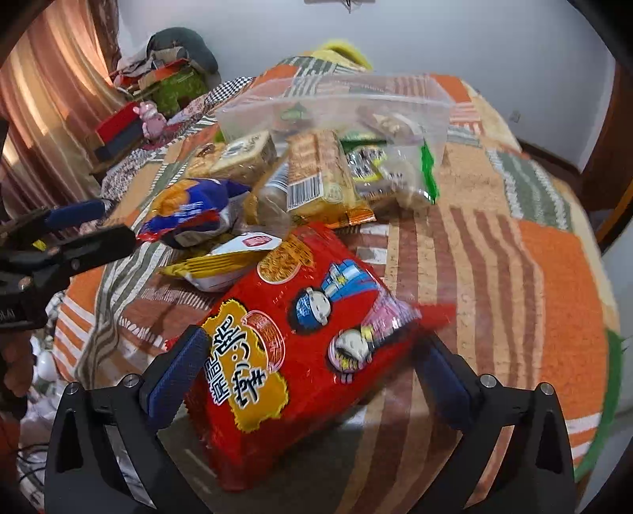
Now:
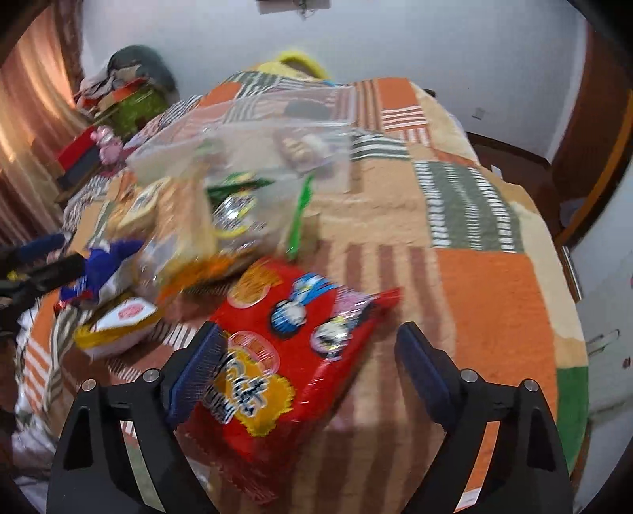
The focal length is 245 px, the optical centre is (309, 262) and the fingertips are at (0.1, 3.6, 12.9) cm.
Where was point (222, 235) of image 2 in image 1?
[356, 180]
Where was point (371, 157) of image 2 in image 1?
[449, 141]
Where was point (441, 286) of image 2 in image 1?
[524, 246]
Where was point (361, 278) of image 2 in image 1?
[468, 233]
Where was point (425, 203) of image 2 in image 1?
[502, 182]
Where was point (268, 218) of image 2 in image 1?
[401, 170]
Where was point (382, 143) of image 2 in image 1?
[457, 131]
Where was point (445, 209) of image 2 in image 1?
[516, 189]
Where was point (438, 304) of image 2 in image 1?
[527, 258]
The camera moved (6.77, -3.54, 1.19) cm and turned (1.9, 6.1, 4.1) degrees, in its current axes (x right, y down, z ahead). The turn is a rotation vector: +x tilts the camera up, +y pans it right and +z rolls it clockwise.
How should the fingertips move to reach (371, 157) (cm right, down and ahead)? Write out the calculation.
Same point in image 1: (449, 141)
Lens distortion: too large to triangulate
Depth by eye ~ 24.7 cm
Right of the camera ~ 6.8 cm
Down from the camera ~ -11.6 cm
Offset = (right, down, depth) - fingertips = (6.8, -11.6, 24.7) - (0.1, 3.6, 12.9) = (6.7, -15.2, 11.8) cm
Between the fingers? no
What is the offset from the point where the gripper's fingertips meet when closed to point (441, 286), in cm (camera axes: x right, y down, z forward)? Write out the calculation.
Same point in image 1: (524, 246)
Lens distortion: too large to triangulate
Depth by eye ~ 14.8 cm
Right of the camera ~ 8.9 cm
Down from the camera ~ 1.6 cm
Offset = (right, down, depth) - fingertips = (8.9, 1.6, 14.8) - (0.1, 3.6, 12.9) = (8.8, -2.0, 1.9) cm
Between the fingers? no
